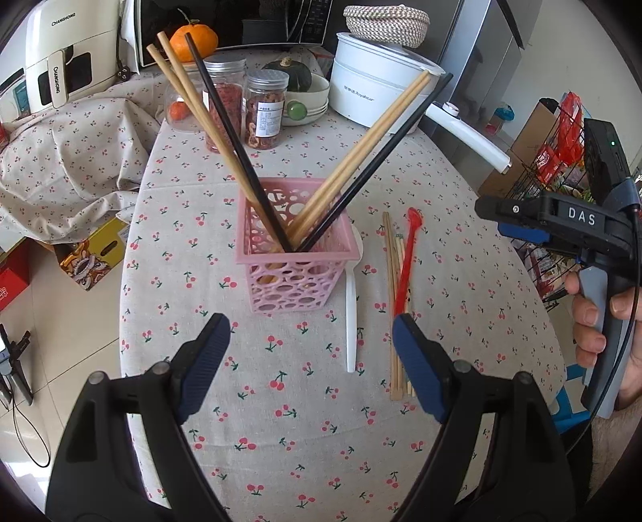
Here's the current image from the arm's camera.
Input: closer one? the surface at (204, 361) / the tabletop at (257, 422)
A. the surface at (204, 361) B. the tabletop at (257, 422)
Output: A. the surface at (204, 361)
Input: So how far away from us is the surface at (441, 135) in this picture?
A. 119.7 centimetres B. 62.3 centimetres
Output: B. 62.3 centimetres
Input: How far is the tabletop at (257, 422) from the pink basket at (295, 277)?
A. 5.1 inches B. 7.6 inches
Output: A. 5.1 inches
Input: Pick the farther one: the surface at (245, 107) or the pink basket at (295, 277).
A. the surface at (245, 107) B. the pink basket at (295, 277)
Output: A. the surface at (245, 107)
